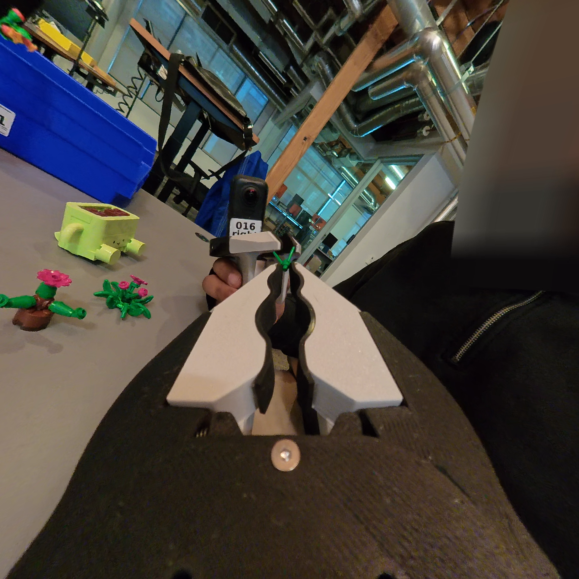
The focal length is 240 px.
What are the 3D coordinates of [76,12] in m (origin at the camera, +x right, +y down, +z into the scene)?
(-3.295, -4.295, 3.762)

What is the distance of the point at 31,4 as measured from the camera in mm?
1410

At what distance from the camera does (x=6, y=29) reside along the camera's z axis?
0.209 m

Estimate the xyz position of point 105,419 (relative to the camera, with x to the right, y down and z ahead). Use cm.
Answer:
(-4.6, 3.3, 6.1)

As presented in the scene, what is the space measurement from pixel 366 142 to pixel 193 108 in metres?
3.571

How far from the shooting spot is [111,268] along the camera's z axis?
24.5 centimetres

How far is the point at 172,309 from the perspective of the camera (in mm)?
257

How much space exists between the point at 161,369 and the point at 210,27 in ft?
22.929

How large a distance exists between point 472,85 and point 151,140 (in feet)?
9.453

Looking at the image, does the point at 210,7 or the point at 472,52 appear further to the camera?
the point at 210,7

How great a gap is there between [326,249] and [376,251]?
6.017ft

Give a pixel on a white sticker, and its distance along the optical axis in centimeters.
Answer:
(4, 120), 27.6 centimeters

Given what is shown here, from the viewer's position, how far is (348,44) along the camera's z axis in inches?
125.94

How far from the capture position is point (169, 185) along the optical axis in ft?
7.794

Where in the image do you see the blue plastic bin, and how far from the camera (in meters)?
(62, 134), 0.296 meters

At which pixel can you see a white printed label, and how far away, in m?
(246,226), 0.299 m

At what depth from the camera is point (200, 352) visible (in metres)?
0.078

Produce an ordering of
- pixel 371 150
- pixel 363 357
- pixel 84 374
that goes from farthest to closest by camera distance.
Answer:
pixel 371 150 > pixel 84 374 > pixel 363 357

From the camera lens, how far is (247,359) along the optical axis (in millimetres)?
76

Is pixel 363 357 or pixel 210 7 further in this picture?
pixel 210 7
